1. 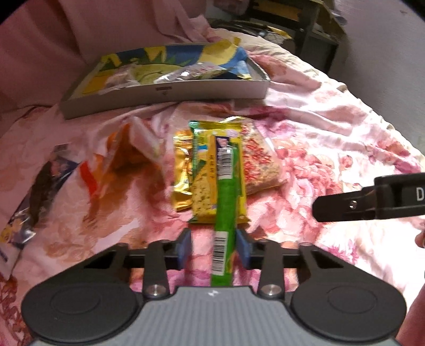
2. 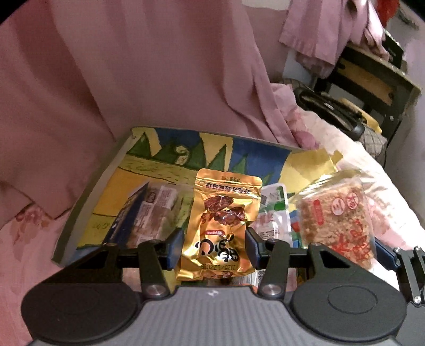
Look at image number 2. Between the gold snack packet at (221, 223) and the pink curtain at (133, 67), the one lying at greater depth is the pink curtain.
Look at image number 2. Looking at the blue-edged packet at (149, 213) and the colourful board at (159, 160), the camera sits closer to the blue-edged packet.
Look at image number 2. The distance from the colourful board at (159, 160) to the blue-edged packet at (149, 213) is 12.7 centimetres.
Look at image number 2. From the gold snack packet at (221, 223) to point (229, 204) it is 1.9 centimetres.
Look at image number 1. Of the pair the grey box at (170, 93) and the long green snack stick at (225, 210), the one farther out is the grey box.
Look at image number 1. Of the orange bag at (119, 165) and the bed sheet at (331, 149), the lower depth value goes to the orange bag.
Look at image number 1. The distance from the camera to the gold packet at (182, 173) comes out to 20.4 centimetres.
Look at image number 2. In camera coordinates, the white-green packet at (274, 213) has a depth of 22.7 centimetres.
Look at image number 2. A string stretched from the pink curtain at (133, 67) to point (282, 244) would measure 31.7 centimetres.
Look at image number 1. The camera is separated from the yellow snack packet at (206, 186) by 17.9 centimetres.
